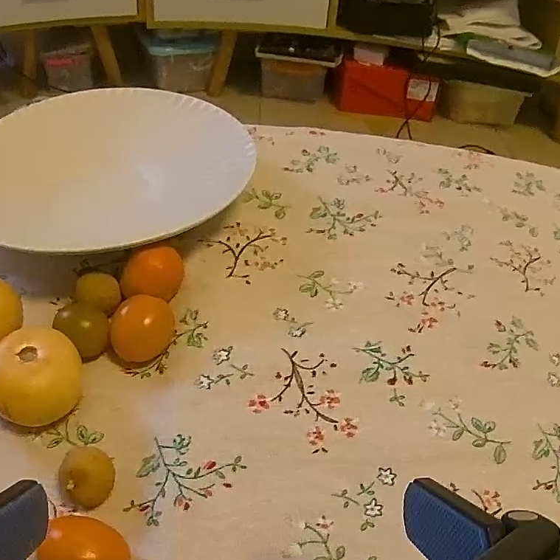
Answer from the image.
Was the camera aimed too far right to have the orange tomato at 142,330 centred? yes
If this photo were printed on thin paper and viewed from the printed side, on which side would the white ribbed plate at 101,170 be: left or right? left
